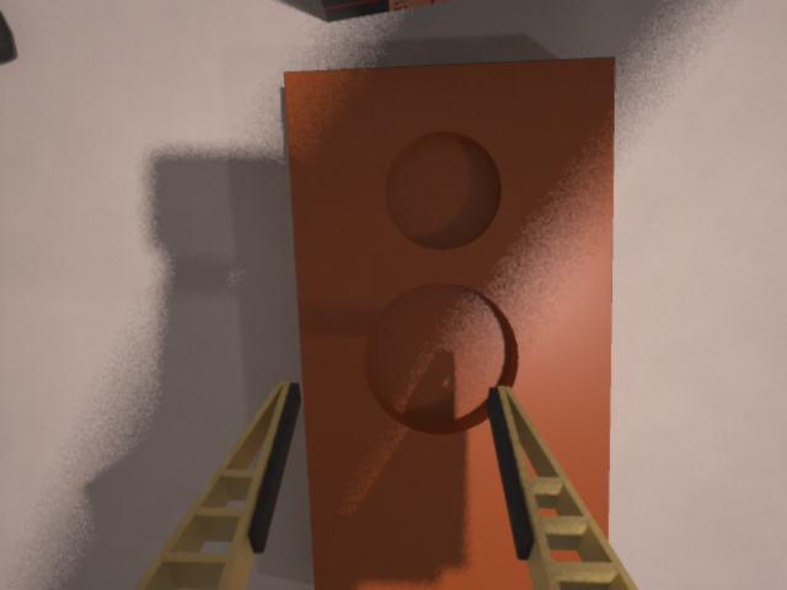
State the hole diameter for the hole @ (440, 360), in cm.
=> 5
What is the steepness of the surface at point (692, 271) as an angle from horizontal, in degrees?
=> 0
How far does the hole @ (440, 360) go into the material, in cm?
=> 1
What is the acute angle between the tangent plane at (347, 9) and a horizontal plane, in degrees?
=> 90
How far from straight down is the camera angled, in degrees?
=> 6
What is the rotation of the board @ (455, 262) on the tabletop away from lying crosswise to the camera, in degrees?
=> 88
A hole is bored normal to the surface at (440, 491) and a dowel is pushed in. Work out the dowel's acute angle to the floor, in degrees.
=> 90
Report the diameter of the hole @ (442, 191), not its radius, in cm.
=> 3
